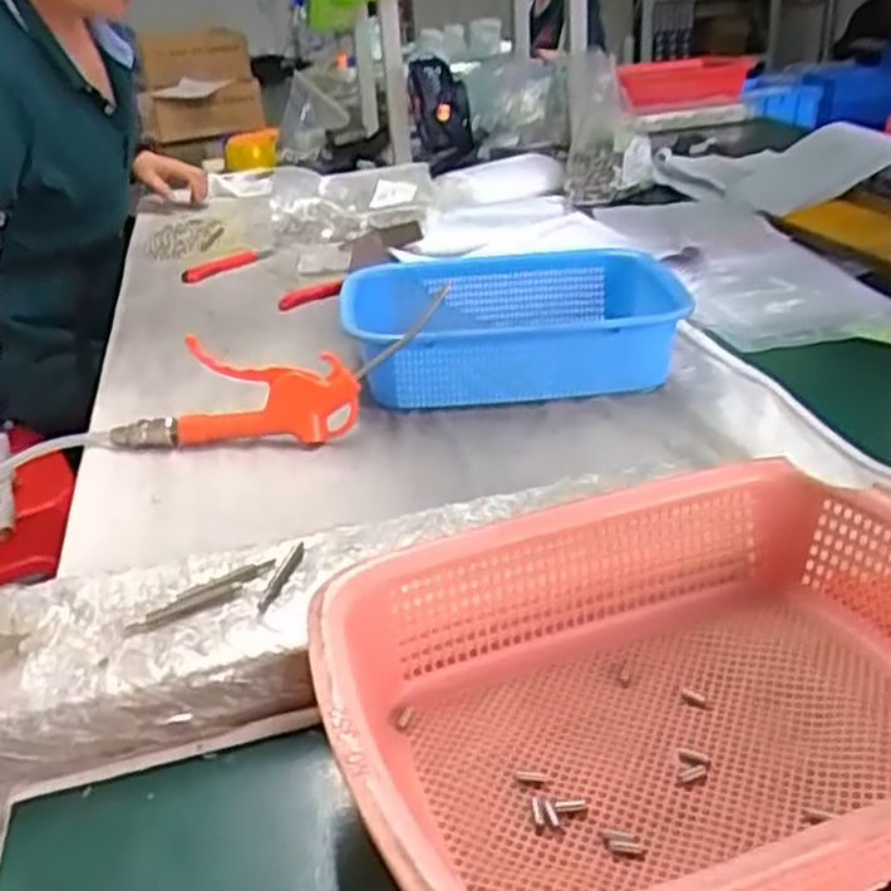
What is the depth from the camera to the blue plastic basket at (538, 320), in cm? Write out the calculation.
Edge pixels: (341, 326), (694, 302)
True size parallel to the image plane ≈ 31.2 cm
Size in the image = √((694 − 341)² + (326 − 302)²) = 354 px
Focal length ≈ 950 px
Depth = focal length × true size / size in the image = 950 × 31.2 / 354 = 83.7 cm
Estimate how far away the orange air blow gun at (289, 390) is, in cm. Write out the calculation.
Edge pixels: (109, 436), (450, 282)
True size parallel to the image plane ≈ 28.9 cm
Size in the image = √((450 − 109)² + (436 − 282)²) = 374 px
Depth = focal length × true size / size in the image = 950 × 28.9 / 374 = 73.4 cm
